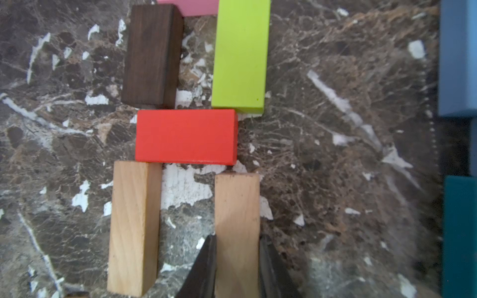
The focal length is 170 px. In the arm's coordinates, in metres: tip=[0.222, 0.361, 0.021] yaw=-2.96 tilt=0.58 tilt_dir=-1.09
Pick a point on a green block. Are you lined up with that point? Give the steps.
Green block: at (241, 56)
Going straight down, the gripper lands at: (237, 244)
Error right in the image ~ 0.003 m
Error up in the image ~ 0.099 m
Image right, in the arm's axes = (cos(yaw), sin(yaw)) = (cos(-2.96), sin(-2.96)) = (-0.984, -0.181)
Image up, in the arm's axes = (-sin(yaw), cos(yaw)) = (0.181, -0.984)
Move = error right * image right + error up * image up = 0.003 * (-0.984, -0.181) + 0.099 * (0.181, -0.984) = (0.015, -0.098) m
Goal = tip + move = (0.222, 0.361) + (0.015, -0.098) = (0.237, 0.263) m
Length of the move = sqrt(0.015**2 + (-0.098)**2) = 0.099 m
Lined up (within 0.02 m)? 0.099 >= 0.02, so no
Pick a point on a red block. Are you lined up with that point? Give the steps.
Red block: at (186, 137)
Going straight down, the gripper lands at: (237, 244)
Error right in the image ~ -0.029 m
Error up in the image ~ 0.057 m
Image right, in the arm's axes = (cos(yaw), sin(yaw)) = (cos(-2.96), sin(-2.96)) = (-0.984, -0.181)
Image up, in the arm's axes = (-sin(yaw), cos(yaw)) = (0.181, -0.984)
Move = error right * image right + error up * image up = -0.029 * (-0.984, -0.181) + 0.057 * (0.181, -0.984) = (0.039, -0.051) m
Goal = tip + move = (0.222, 0.361) + (0.039, -0.051) = (0.261, 0.310) m
Length of the move = sqrt(0.039**2 + (-0.051)**2) = 0.064 m
Lined up (within 0.02 m)? 0.064 >= 0.02, so no
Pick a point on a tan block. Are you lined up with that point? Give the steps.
Tan block: at (134, 227)
Going straight down, the gripper lands at: (237, 244)
Error right in the image ~ -0.063 m
Error up in the image ~ 0.006 m
Image right, in the arm's axes = (cos(yaw), sin(yaw)) = (cos(-2.96), sin(-2.96)) = (-0.984, -0.181)
Image up, in the arm's axes = (-sin(yaw), cos(yaw)) = (0.181, -0.984)
Move = error right * image right + error up * image up = -0.063 * (-0.984, -0.181) + 0.006 * (0.181, -0.984) = (0.063, 0.005) m
Goal = tip + move = (0.222, 0.361) + (0.063, 0.005) = (0.285, 0.366) m
Length of the move = sqrt(0.063**2 + 0.005**2) = 0.063 m
Lined up (within 0.02 m)? 0.063 >= 0.02, so no
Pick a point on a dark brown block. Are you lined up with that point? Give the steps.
Dark brown block: at (152, 56)
Going straight down, the gripper lands at: (237, 244)
Error right in the image ~ -0.051 m
Error up in the image ~ 0.104 m
Image right, in the arm's axes = (cos(yaw), sin(yaw)) = (cos(-2.96), sin(-2.96)) = (-0.984, -0.181)
Image up, in the arm's axes = (-sin(yaw), cos(yaw)) = (0.181, -0.984)
Move = error right * image right + error up * image up = -0.051 * (-0.984, -0.181) + 0.104 * (0.181, -0.984) = (0.069, -0.093) m
Goal = tip + move = (0.222, 0.361) + (0.069, -0.093) = (0.291, 0.268) m
Length of the move = sqrt(0.069**2 + (-0.093)**2) = 0.116 m
Lined up (within 0.02 m)? 0.116 >= 0.02, so no
